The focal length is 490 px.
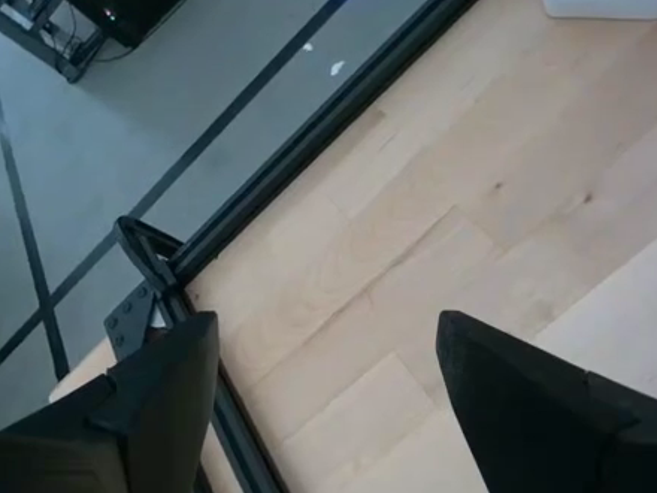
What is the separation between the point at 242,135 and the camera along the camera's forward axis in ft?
5.447

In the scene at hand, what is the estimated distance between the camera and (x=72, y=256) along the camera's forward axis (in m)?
1.905

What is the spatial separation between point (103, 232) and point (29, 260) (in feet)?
1.648

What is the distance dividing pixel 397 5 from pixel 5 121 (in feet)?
7.773

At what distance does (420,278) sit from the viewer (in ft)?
1.065

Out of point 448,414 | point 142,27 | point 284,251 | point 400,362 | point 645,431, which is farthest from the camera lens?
point 142,27

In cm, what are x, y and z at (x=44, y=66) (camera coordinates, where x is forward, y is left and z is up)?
(262.0, 162.2, 102.8)

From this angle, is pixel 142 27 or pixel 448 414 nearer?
pixel 448 414

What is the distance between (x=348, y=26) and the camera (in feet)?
5.241

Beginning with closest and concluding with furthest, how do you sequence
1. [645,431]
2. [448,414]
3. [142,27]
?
[645,431], [448,414], [142,27]

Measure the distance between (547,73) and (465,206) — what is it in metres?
0.104

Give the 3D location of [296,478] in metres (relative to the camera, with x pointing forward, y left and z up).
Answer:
(0.316, 0.022, -0.154)

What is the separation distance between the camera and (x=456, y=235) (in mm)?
323

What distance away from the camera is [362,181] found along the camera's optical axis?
370mm

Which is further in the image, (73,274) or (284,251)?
(73,274)

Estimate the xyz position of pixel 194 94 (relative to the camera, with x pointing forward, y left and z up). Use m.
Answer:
(1.864, 0.527, 0.595)

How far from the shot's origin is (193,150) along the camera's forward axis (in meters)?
1.762

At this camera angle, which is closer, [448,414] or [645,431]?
[645,431]

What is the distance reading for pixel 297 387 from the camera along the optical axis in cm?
33.7

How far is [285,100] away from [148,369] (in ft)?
5.347

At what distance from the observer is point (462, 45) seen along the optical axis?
369mm

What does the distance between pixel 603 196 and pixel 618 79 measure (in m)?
0.077

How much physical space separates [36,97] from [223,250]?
9.007 feet
